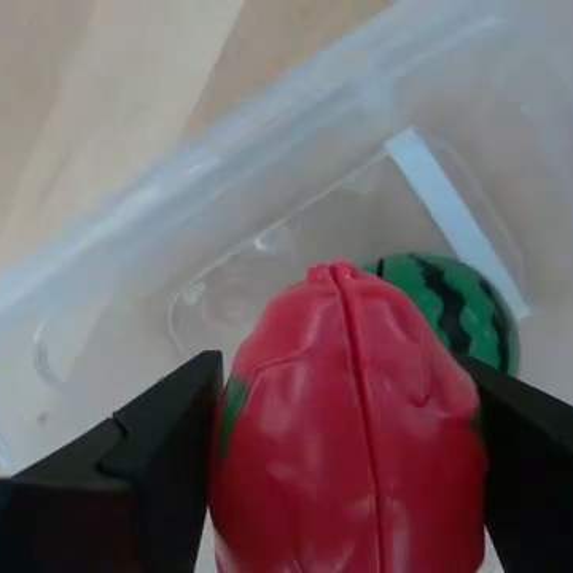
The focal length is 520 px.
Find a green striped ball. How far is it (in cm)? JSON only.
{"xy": [451, 303], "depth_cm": 14.6}
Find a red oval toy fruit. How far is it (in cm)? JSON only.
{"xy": [347, 422], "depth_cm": 7.7}
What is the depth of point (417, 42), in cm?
17.8
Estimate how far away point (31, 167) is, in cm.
18.9
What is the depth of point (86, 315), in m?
0.198
